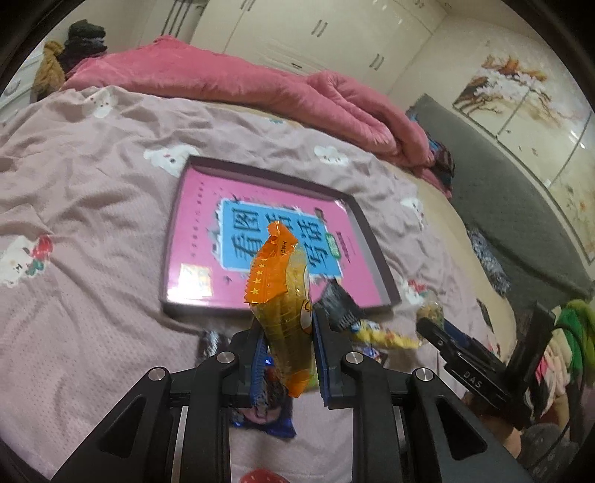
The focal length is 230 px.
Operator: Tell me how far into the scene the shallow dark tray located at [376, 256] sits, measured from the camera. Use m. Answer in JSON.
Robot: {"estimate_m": 0.355}
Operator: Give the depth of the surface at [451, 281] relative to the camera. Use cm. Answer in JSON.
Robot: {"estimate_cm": 46.0}
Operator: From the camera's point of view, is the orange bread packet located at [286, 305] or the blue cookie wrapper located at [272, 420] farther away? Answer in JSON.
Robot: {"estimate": "blue cookie wrapper"}
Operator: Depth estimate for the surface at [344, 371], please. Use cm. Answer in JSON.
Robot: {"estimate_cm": 7.1}
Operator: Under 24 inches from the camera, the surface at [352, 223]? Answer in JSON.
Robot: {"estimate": true}
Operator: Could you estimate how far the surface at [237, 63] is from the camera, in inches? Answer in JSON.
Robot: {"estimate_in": 23.0}
